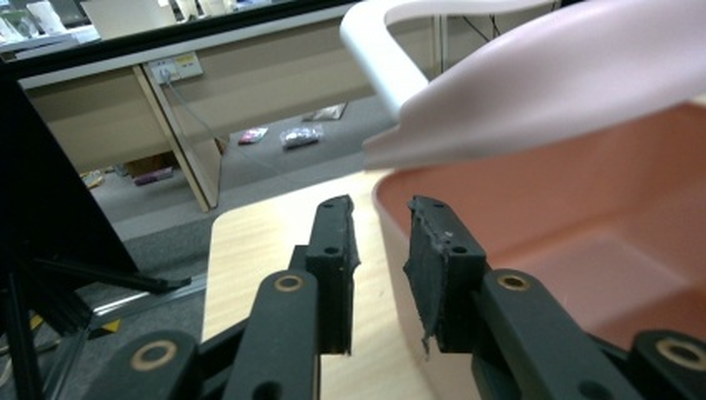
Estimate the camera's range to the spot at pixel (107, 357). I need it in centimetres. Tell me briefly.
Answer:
It's roughly 106.7 cm from the lens.
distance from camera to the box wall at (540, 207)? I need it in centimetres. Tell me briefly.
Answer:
27.5 cm or so.
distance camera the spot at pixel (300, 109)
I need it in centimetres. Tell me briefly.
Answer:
154.8 cm.
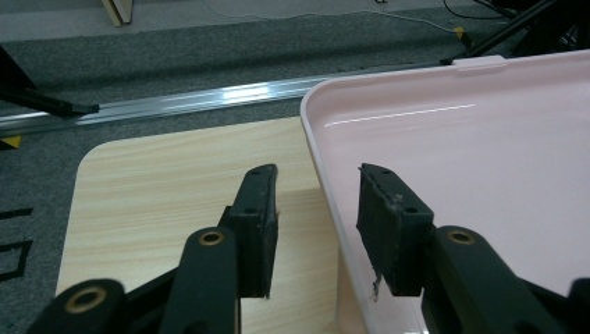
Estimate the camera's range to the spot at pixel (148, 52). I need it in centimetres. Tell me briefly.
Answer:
It's roughly 119.4 cm from the lens.
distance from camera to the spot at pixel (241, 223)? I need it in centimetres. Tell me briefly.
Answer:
7.4 cm or so.
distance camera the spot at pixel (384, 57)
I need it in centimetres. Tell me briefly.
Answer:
125.7 cm.
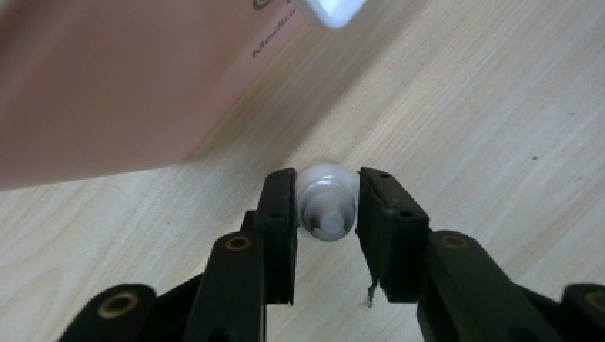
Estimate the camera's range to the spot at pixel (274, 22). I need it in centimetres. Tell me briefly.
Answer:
It's roughly 11.9 cm from the lens.
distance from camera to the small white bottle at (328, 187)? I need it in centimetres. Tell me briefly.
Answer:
9.6 cm or so.
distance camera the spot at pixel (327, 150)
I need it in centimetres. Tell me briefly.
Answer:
16.7 cm.
